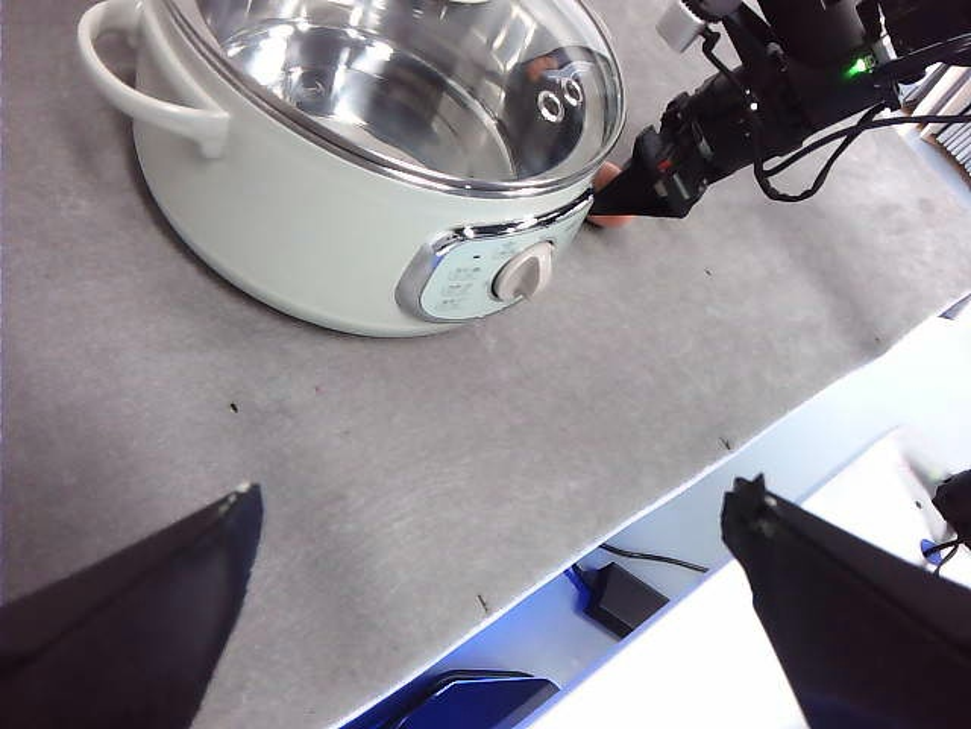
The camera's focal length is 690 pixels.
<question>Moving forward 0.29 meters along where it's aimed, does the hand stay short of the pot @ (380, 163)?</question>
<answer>No.</answer>
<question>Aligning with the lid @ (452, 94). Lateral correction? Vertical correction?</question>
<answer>Left 0.029 meters; up 0.079 meters.</answer>
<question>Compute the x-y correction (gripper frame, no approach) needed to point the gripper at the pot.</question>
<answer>Left 0.047 meters; up 0.051 meters.</answer>
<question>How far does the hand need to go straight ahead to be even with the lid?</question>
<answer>Around 0.376 meters.</answer>
